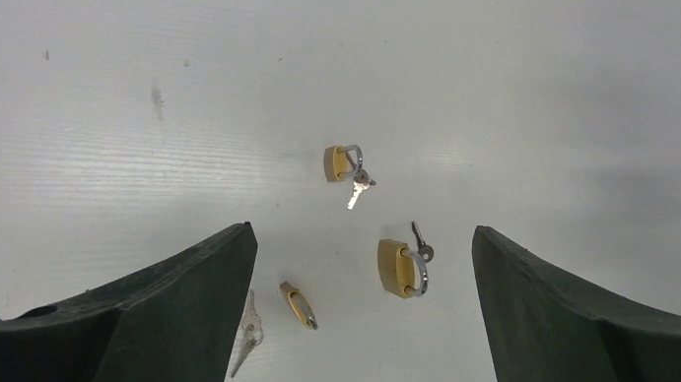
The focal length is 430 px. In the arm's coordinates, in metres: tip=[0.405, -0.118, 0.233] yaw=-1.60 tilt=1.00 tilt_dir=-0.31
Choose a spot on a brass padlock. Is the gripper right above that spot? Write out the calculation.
Brass padlock: pixel (397, 258)
Where the gripper would land: (268, 216)
Gap right in the image ≈ 0.104 m
Gap up in the image ≈ -0.035 m
Image right, in the arm's axes = (cos(yaw), sin(yaw)) = (cos(-1.60), sin(-1.60)) = (-0.029, -1.000)
Image up, in the arm's axes = (-sin(yaw), cos(yaw)) = (1.000, -0.029)
Move = gap right · image right + gap up · image up = 0.104 · (-0.029, -1.000) + (-0.035) · (1.000, -0.029) = (-0.038, -0.103) m
New position = tip + move = (0.405, -0.118) + (-0.038, -0.103) = (0.367, -0.221) m
Distance to move = √((-0.038)² + (-0.103)²) = 0.110 m
Lined up (within 0.02 m)? 0.110 ≥ 0.02, so no
